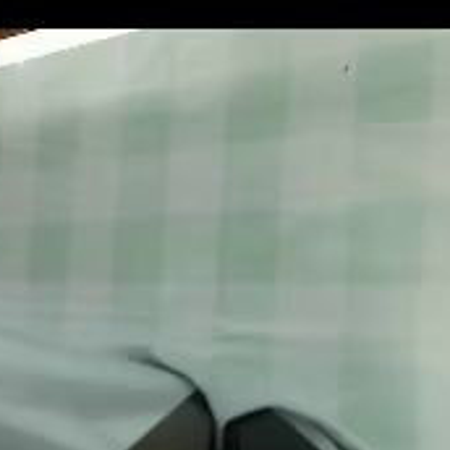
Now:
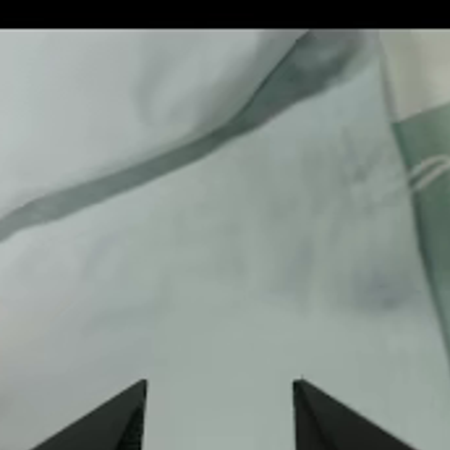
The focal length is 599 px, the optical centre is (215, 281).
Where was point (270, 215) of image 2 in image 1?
out of view
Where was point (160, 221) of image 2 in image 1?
out of view
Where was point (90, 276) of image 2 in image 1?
out of view
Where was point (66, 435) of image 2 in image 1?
on the gripper
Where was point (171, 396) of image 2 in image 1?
out of view
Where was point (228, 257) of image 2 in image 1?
out of view
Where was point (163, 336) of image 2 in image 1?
out of view
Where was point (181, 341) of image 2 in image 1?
out of view
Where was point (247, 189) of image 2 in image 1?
out of view
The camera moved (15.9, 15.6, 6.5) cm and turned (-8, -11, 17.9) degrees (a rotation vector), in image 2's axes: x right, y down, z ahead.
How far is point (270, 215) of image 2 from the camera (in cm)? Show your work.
In image 1: out of view, so can't triangulate
Estimated depth ≈ 24.3 cm
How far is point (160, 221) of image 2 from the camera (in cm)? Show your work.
In image 1: out of view, so can't triangulate
Estimated depth ≈ 28.5 cm
